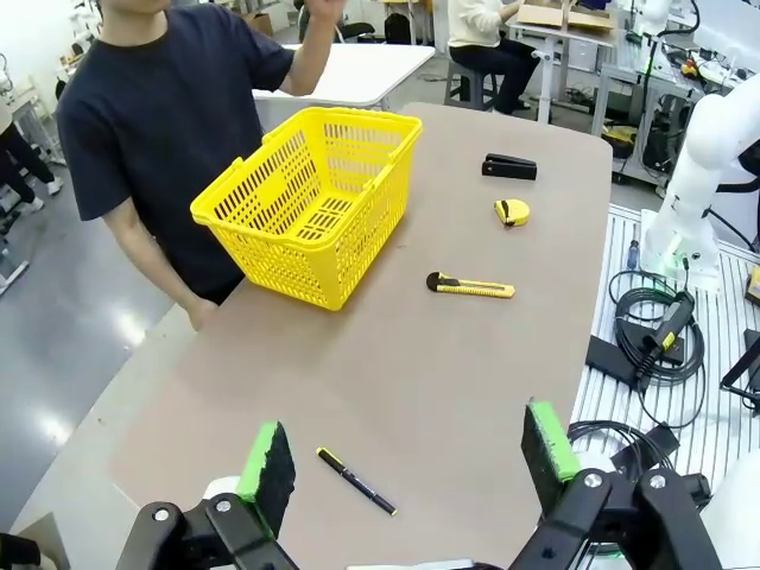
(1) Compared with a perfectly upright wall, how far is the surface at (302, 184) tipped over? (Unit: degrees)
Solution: about 9°
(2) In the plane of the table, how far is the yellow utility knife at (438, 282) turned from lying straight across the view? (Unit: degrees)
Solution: about 12°
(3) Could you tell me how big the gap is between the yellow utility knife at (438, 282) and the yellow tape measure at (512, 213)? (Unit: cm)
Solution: about 14.5cm
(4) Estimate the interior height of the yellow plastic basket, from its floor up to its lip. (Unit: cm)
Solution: about 18.5cm
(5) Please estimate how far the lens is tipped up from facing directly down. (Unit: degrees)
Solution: about 41°
